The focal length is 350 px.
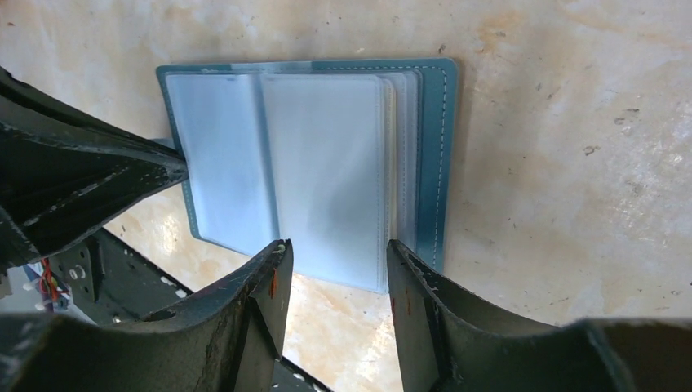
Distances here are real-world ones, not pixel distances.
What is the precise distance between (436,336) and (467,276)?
0.086 metres

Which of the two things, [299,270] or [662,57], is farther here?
[299,270]

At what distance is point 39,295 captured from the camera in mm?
383

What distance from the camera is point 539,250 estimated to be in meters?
0.132

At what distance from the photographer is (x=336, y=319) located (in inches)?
7.67

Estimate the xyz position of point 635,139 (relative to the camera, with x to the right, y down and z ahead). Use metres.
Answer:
(0.090, -0.018, 0.108)

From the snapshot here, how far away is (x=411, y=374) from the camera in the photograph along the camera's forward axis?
0.096 meters

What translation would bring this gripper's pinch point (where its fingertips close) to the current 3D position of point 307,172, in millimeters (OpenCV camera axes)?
(-13, -32, 10)

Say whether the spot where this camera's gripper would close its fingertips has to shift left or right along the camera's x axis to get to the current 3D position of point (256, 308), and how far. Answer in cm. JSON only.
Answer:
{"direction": "left", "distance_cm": 1.9}

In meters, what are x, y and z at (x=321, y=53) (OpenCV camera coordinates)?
(-0.011, -0.061, 0.149)

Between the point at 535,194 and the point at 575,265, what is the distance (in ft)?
0.099

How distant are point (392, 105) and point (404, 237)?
55 mm

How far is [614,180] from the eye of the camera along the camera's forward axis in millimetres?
114

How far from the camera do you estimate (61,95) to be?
10.02 inches

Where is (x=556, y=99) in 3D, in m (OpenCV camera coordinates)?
(0.069, -0.033, 0.115)

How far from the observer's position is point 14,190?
145 mm

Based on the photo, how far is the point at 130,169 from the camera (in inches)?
6.91

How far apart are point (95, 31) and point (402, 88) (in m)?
0.203

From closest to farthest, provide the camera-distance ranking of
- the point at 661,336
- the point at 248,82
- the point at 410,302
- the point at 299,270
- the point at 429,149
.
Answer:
1. the point at 661,336
2. the point at 410,302
3. the point at 429,149
4. the point at 248,82
5. the point at 299,270

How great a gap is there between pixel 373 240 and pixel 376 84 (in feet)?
0.213

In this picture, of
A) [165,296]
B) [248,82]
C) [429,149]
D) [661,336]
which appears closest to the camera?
[661,336]

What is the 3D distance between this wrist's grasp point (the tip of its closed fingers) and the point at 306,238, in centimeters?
2.8

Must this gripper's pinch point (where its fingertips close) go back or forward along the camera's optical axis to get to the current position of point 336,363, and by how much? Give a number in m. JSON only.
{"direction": "forward", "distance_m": 0.057}

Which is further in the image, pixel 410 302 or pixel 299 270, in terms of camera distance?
pixel 299 270

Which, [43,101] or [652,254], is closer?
[652,254]

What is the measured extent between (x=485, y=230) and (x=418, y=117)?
0.171 ft

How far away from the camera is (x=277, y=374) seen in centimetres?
23.5
